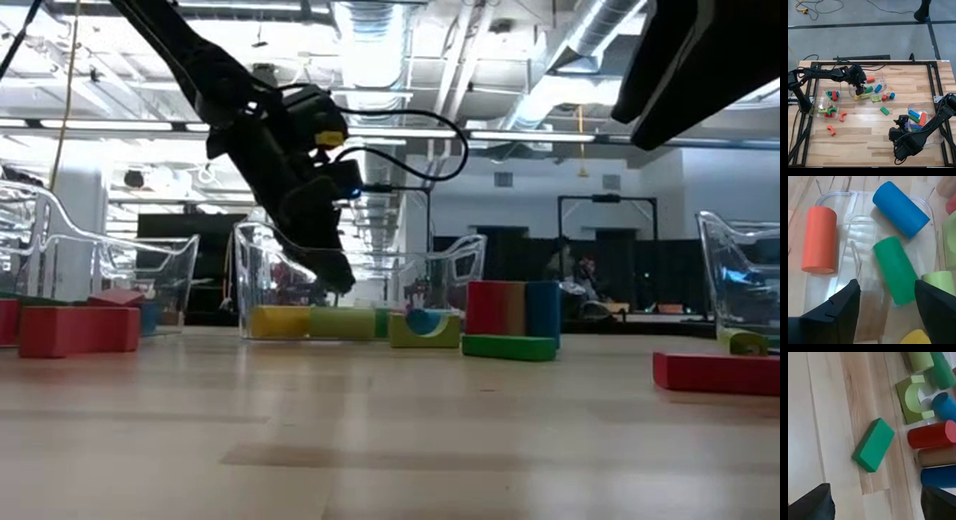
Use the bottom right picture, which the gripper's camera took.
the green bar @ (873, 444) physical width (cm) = 3.4
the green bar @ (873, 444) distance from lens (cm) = 26.3
